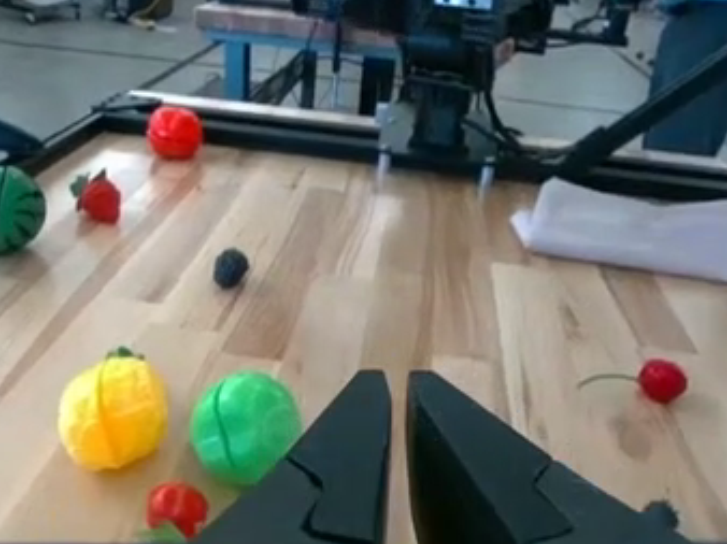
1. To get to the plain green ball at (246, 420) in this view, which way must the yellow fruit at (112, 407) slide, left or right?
right
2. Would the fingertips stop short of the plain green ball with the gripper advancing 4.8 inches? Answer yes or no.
yes
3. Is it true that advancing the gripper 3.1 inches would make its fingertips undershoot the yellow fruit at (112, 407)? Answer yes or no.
yes
